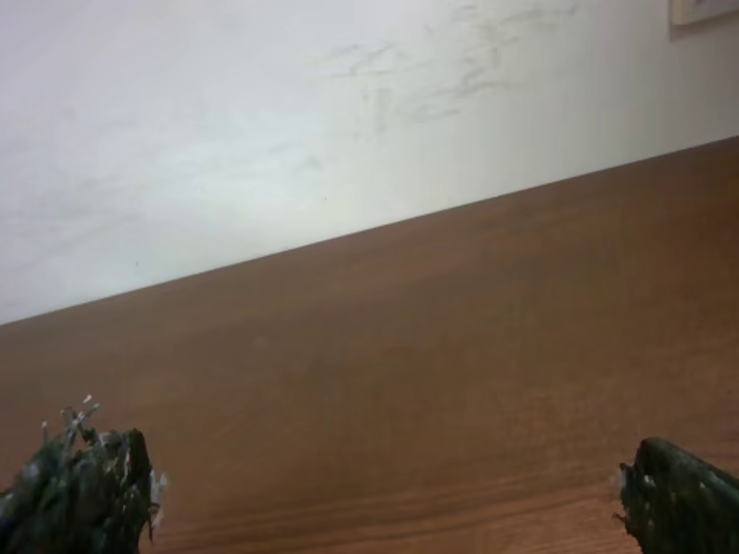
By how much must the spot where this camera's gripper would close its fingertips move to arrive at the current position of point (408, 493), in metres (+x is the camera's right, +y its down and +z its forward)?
(0.018, 0.090, 0.192)

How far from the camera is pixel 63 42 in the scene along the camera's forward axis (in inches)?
21.03

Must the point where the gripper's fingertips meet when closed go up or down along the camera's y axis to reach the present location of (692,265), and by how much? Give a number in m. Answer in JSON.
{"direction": "up", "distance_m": 0.044}

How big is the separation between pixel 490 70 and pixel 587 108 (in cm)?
12.4

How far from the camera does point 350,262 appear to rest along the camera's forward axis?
568 millimetres

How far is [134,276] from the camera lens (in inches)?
26.48

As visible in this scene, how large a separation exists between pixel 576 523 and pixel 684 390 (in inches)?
4.44

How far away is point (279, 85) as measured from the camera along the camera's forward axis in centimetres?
55.3

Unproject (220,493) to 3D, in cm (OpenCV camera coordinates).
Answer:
(-9.6, 14.1, 33.0)

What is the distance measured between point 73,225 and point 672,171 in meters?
0.715

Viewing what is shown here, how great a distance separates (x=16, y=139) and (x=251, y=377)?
417mm

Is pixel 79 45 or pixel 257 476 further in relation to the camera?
pixel 79 45

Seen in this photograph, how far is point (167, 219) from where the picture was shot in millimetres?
632

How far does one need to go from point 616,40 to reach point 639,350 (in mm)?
374

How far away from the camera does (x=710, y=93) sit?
0.550 meters

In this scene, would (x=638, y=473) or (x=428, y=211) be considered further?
(x=428, y=211)

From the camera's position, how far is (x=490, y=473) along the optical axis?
283 mm

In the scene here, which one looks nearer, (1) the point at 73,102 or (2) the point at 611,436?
(2) the point at 611,436

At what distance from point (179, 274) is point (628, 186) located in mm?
561

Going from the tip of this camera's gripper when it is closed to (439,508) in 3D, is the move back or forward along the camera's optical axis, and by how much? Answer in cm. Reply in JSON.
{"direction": "forward", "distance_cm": 17.9}

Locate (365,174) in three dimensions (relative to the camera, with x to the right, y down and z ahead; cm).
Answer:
(-0.3, -12.3, 60.2)

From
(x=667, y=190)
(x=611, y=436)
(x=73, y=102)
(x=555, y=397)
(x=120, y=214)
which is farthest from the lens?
(x=120, y=214)

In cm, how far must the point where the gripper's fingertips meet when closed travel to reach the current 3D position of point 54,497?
5.4

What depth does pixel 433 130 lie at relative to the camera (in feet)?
1.886

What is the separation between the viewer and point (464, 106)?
56.2 cm

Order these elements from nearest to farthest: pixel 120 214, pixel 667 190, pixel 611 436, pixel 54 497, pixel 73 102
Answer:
pixel 54 497
pixel 611 436
pixel 667 190
pixel 73 102
pixel 120 214

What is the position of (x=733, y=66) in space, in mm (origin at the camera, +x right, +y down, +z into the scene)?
(410, -236, 536)
